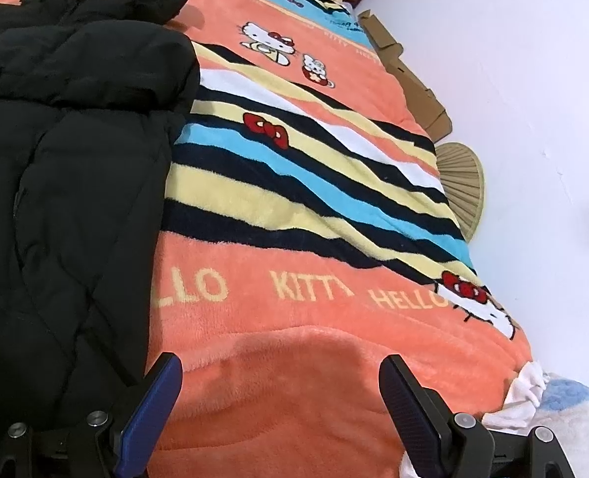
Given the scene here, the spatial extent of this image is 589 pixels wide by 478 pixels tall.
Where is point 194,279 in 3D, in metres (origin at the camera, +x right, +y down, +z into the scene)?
(-0.071, 0.028, 0.207)

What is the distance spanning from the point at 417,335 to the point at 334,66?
0.694 m

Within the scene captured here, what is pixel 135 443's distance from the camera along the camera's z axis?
2.36 inches

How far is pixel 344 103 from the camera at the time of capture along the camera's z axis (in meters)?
0.602

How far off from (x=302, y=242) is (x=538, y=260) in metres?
0.466

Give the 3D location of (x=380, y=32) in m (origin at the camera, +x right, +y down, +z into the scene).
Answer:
(0.370, -0.890, 1.044)

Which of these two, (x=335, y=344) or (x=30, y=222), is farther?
(x=335, y=344)

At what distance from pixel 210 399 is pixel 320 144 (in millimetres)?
386

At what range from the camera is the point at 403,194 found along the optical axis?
0.501 meters

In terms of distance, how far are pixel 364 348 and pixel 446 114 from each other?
72.9 cm

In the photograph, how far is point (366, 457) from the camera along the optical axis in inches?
7.01

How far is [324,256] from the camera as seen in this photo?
0.323 m

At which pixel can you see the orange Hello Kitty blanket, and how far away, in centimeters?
(299,335), 23.7 centimeters

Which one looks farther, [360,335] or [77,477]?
[360,335]

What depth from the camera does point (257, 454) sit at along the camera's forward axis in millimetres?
160

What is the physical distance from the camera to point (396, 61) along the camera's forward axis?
918 mm

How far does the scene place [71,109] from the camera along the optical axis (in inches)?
8.26
